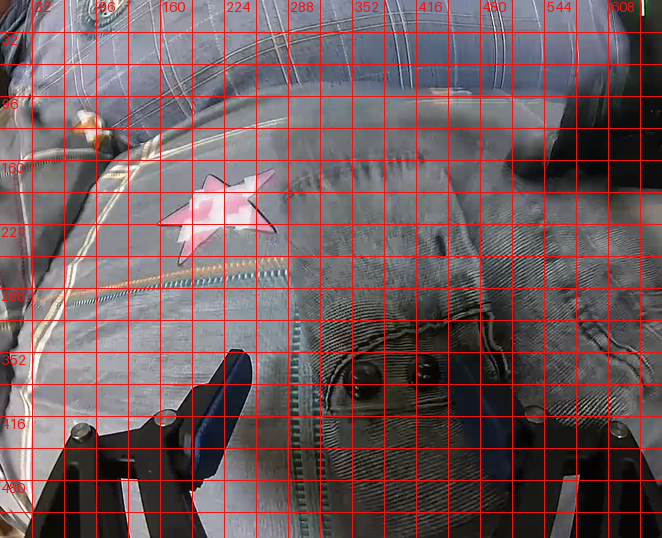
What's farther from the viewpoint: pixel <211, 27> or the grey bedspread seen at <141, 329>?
pixel <211, 27>
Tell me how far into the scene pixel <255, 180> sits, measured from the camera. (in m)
0.247 m
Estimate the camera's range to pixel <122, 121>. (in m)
0.365 m
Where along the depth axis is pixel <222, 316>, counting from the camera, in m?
0.172 m
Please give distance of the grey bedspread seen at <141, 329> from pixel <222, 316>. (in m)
0.061 m
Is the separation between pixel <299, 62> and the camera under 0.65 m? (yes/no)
yes
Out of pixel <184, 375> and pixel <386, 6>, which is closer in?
pixel <184, 375>
